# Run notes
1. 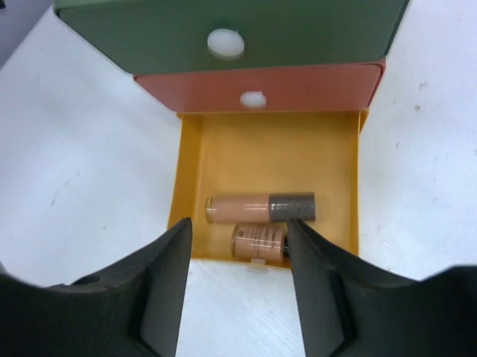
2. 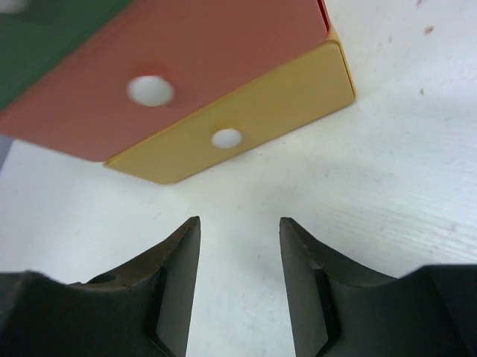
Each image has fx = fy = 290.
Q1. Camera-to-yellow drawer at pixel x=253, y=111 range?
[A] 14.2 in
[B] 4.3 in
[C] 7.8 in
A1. [C]

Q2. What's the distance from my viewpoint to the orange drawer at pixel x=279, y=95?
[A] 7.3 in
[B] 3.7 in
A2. [A]

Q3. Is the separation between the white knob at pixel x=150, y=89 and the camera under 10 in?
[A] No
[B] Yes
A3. [B]

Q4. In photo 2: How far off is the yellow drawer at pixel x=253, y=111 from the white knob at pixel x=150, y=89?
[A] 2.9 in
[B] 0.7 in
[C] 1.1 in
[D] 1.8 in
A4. [A]

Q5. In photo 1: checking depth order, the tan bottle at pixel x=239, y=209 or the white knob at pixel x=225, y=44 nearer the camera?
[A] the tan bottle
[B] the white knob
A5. [B]

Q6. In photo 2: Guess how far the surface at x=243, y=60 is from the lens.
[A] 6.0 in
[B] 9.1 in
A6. [A]

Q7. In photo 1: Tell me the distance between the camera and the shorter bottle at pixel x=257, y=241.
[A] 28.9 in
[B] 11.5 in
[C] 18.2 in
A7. [B]

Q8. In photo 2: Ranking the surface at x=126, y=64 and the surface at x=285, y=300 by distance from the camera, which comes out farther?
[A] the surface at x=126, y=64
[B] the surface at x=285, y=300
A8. [B]

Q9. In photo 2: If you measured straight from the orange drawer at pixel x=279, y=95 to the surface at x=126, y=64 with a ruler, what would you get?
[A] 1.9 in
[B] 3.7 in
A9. [B]

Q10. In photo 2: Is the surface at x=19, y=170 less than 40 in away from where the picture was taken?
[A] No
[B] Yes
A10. [B]

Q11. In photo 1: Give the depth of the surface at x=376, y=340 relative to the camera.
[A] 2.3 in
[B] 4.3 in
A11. [A]

